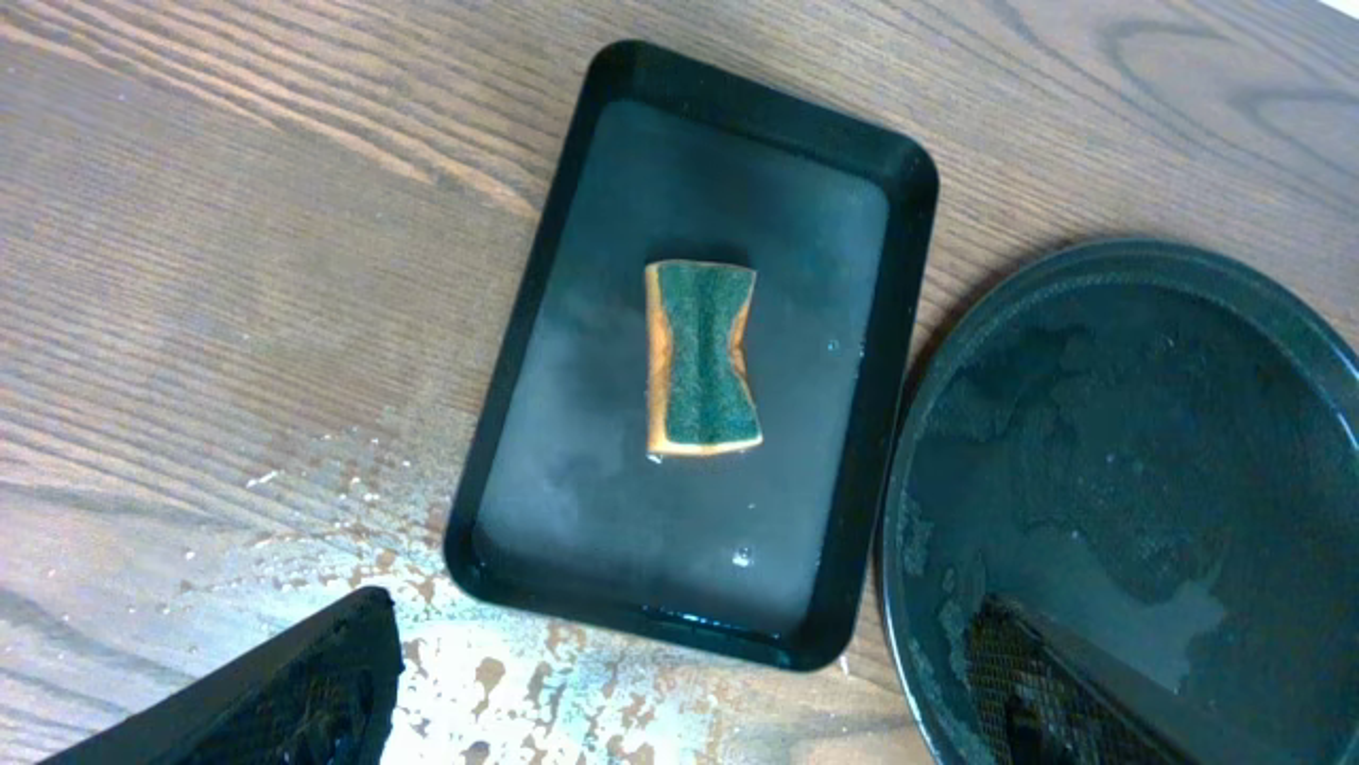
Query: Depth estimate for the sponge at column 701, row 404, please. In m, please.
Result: 0.323
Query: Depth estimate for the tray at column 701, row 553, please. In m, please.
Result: 0.343
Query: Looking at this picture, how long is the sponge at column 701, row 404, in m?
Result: 0.092
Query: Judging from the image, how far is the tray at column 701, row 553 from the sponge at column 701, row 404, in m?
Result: 0.077
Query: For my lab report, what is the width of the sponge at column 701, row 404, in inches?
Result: 1.8
